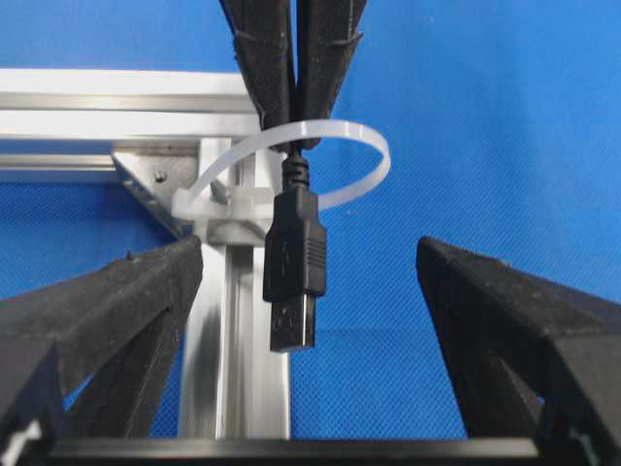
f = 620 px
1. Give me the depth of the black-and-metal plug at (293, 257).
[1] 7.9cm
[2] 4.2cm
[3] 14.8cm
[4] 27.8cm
3
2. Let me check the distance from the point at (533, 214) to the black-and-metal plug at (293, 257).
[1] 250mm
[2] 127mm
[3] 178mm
2
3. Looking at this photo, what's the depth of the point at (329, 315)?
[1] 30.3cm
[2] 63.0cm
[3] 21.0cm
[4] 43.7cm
3
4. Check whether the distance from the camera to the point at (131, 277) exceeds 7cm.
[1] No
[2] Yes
2
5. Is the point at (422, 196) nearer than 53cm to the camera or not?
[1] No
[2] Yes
2
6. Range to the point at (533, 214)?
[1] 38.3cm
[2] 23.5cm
2
